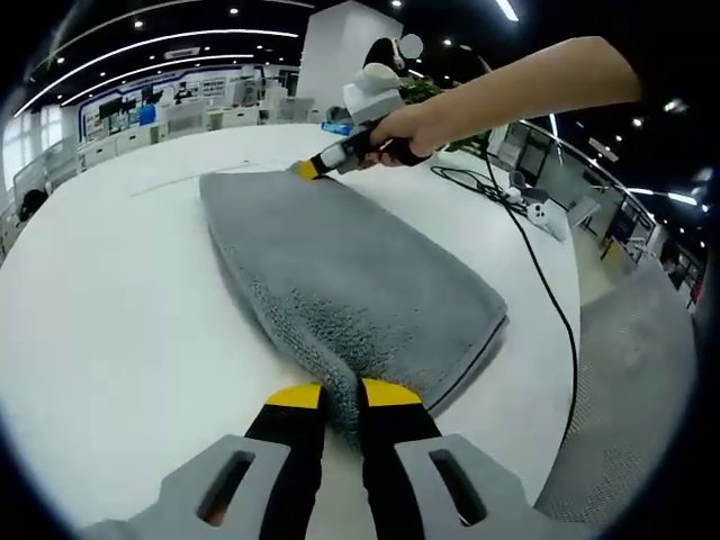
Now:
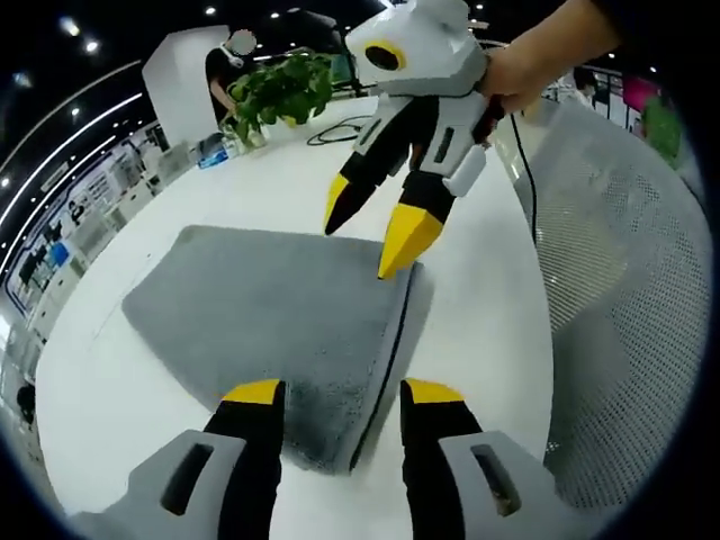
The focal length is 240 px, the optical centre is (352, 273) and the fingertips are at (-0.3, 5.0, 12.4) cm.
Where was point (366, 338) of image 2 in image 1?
[449, 347]
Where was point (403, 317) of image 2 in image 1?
[480, 352]
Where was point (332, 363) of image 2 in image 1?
[412, 351]
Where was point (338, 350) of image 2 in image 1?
[421, 342]
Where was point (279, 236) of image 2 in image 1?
[395, 220]
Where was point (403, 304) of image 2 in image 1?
[486, 341]
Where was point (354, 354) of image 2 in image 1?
[434, 355]
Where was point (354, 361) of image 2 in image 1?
[432, 360]
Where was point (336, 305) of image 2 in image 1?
[434, 304]
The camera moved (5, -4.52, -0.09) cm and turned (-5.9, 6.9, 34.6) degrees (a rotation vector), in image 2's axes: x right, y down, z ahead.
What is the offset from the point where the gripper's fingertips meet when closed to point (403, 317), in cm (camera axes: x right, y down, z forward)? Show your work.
Same point in image 1: (480, 352)
Lens distortion: significant, but it mostly cancels in the depth
With the camera's turn undone = (480, 352) rotated by (5.9, -6.9, -34.6) degrees = (458, 251)
Parallax in y = 251 - 317 = -66 px
Pixels from centre = 251 - 273 = -22 px
Depth = (focal length * move down - pixels from centre * move ahead) / parallax = (240 * (-4.52) - (-22) * (-0.09)) / (-66) = (-1084.8 - 1.98) / (-66) = -1086.78 / (-66) = 16.5 cm
Right of the camera = (x - centre x) * depth / focal length = (403 - 352) * 16.5 / 240 = 3.5 cm
Down from the camera = (y - centre y) * depth / focal length = (317 - 273) * 16.5 / 240 = 3.0 cm
From the fingertips = (right, down, depth) - fingertips = (3.5, 3.0, 16.5) - (-0.3, 5.0, 12.4) = (3.8, -2.0, 4.1) cm
If I closed now, would that point be between the fingertips? no
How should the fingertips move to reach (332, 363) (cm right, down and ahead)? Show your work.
Same point in image 1: (412, 351)
Lens distortion: small
With the camera's turn undone = (412, 351) rotated by (5.9, -6.9, -34.6) degrees = (407, 287)
Parallax in y = 287 - 363 = -76 px
Pixels from centre = 287 - 273 = 14 px
Depth = (focal length * move down - pixels from centre * move ahead) / parallax = (240 * (-4.52) - 14 * (-0.09)) / (-76) = (-1084.8 - (-1.26)) / (-76) = -1083.54 / (-76) = 14.3 cm
Right of the camera ~ -1.3 cm
Down from the camera ~ 5.7 cm
From the fingertips = (right, down, depth) - fingertips = (-1.3, 5.7, 14.3) - (-0.3, 5.0, 12.4) = (-1.0, 0.7, 1.9) cm
If I closed now, would that point be between the fingertips? no
